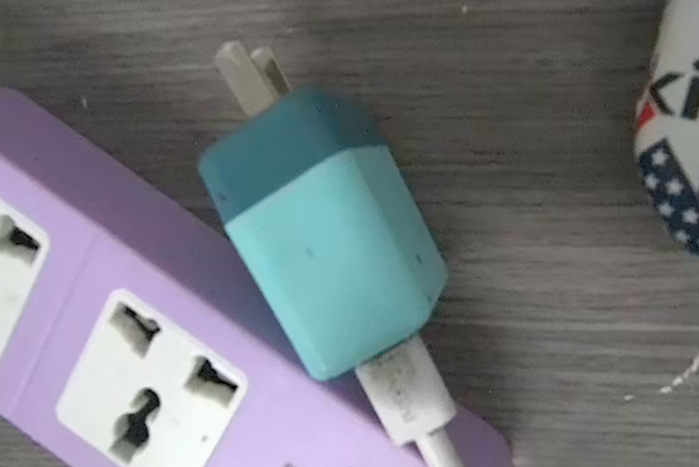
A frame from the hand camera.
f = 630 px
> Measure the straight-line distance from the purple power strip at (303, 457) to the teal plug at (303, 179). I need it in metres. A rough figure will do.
~0.05 metres
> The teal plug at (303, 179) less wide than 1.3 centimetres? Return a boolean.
false
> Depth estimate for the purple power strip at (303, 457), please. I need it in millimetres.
~126 millimetres
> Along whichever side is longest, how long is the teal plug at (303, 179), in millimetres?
~53 millimetres
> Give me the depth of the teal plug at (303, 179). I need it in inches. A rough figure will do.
~4 inches
